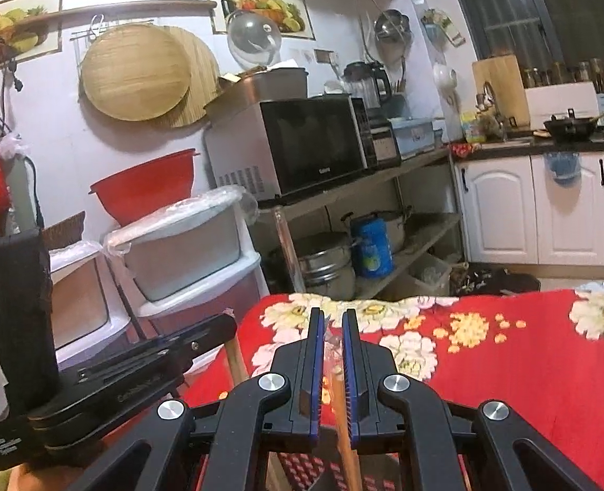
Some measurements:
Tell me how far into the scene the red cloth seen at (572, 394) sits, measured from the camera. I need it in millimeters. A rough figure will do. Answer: 249 millimetres
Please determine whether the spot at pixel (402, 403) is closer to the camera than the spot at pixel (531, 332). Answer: yes
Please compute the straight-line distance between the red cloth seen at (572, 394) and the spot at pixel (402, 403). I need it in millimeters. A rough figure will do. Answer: 369 millimetres
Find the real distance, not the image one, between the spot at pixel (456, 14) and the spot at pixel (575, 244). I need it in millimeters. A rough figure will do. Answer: 1648 millimetres
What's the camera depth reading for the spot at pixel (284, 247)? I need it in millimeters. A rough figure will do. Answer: 811 millimetres
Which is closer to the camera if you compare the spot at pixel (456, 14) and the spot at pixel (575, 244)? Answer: the spot at pixel (575, 244)
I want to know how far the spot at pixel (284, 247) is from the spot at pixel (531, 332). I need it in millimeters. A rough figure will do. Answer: 590 millimetres
